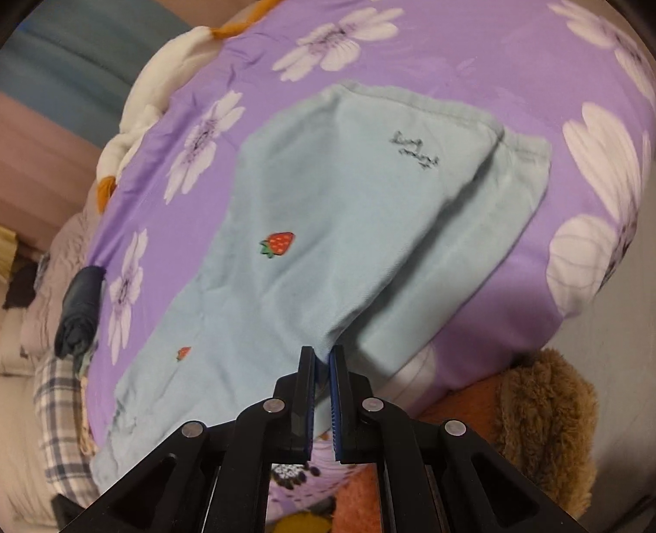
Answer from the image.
| the spot at pixel (247, 91) or the spot at pixel (156, 124) farther away | the spot at pixel (156, 124) |
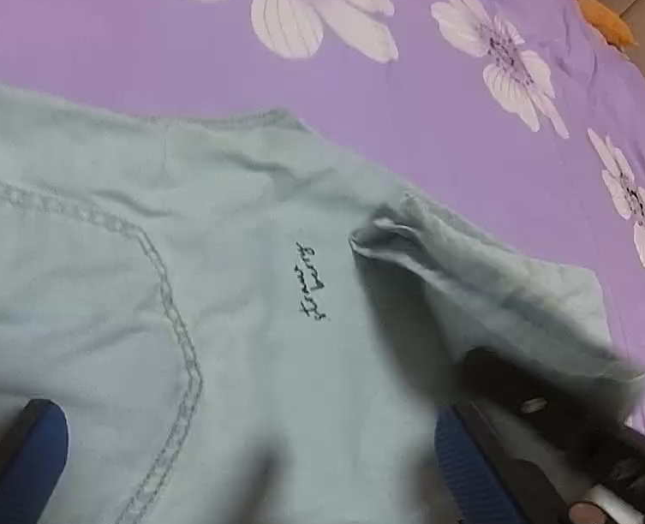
| the spot at pixel (541, 6) or the spot at pixel (294, 272) farther away | the spot at pixel (541, 6) |
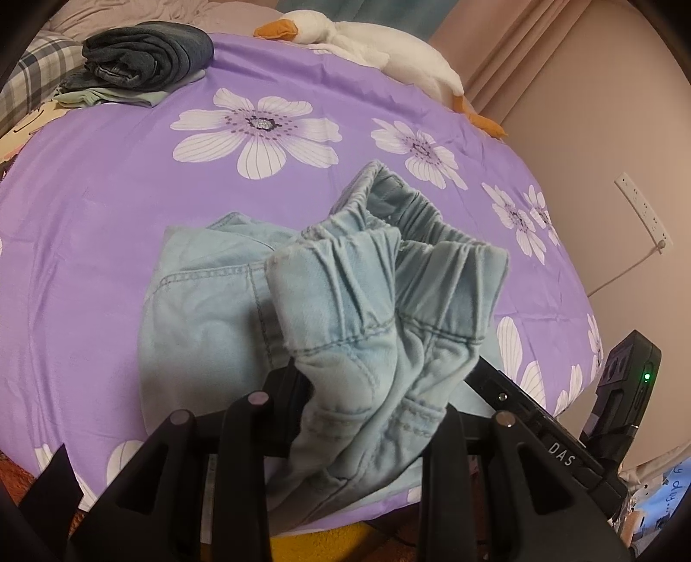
| the spot at pixel (218, 169) or the spot at pixel (156, 417) farther away | the spot at pixel (218, 169) |
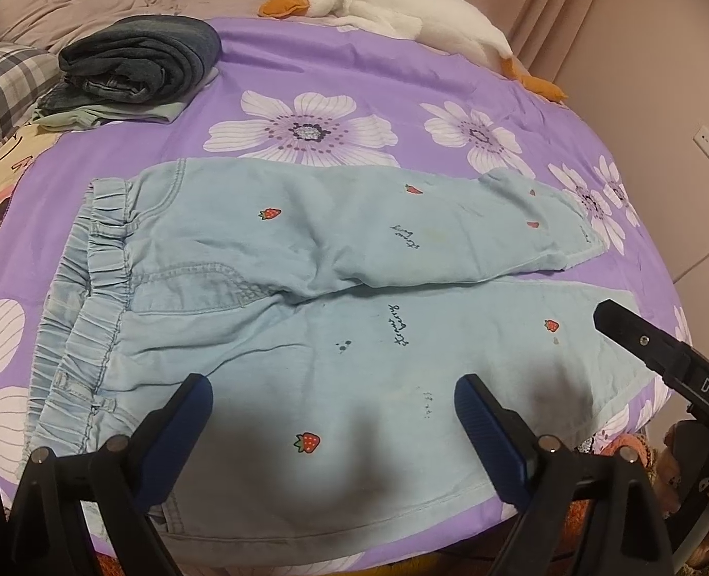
| the spot at pixel (182, 366) or the spot at pixel (553, 255) farther away | the spot at pixel (553, 255) |
